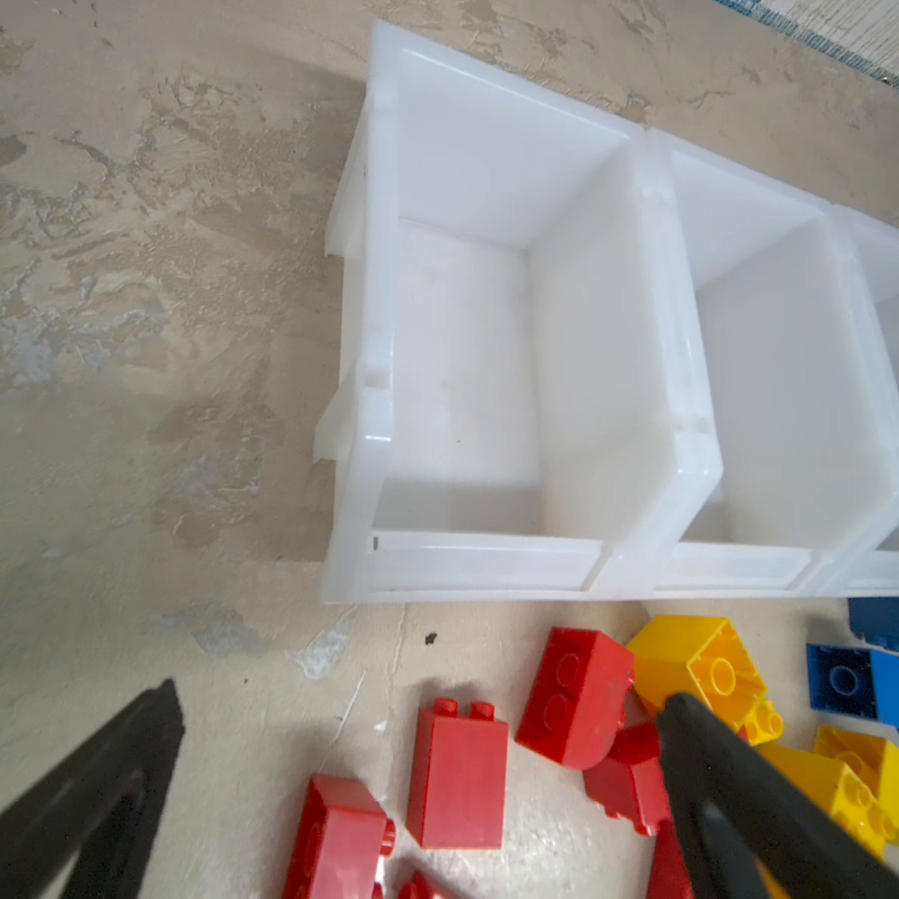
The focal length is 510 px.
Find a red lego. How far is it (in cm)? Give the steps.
Position in the image: (458, 766)
Edge pixels: (412, 772), (505, 777)
Apparent size = sqrt((505 - 412)^2 + (777 - 772)^2) = 93 px
Real size ≈ 3.4 cm
Depth = focal length * real size / apparent size = 510 * 3.4 / 93 = 18.6 cm
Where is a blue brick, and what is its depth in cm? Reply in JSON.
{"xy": [898, 622], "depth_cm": 27.4}
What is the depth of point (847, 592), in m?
0.248
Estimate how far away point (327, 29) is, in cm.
26.4
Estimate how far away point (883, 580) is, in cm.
25.5
